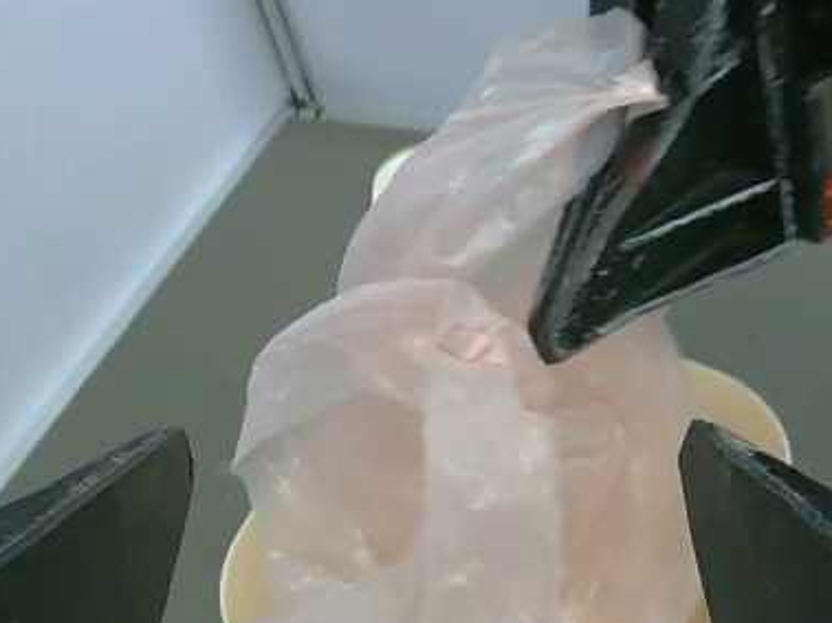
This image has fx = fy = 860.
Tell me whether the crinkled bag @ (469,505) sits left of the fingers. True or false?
false

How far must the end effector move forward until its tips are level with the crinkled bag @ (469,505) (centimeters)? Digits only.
2.5

